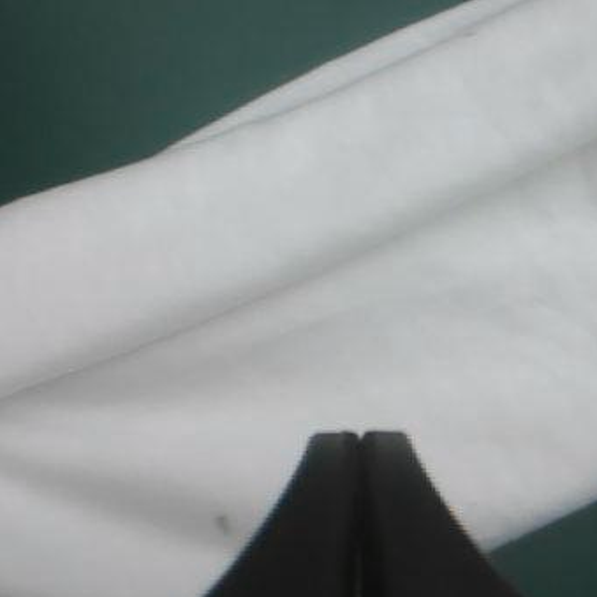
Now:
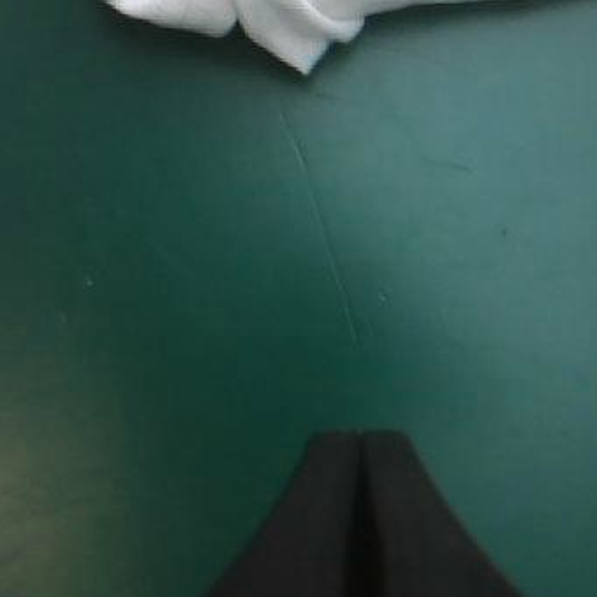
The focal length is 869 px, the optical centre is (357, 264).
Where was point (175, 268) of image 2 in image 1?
out of view
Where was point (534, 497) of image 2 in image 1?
out of view
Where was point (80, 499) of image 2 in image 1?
out of view
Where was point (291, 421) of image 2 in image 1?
out of view
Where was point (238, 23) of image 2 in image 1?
out of view
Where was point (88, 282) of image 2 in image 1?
out of view
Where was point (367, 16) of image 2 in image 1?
out of view
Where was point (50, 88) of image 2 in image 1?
out of view
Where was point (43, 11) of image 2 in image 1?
out of view
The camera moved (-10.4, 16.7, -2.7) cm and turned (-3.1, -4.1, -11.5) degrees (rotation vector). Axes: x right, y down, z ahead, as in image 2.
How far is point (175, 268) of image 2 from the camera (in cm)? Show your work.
Same point in image 1: out of view, so can't triangulate
Depth ~ 26.3 cm
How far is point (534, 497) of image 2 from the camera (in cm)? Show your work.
Same point in image 1: out of view, so can't triangulate
Depth ~ 26.2 cm
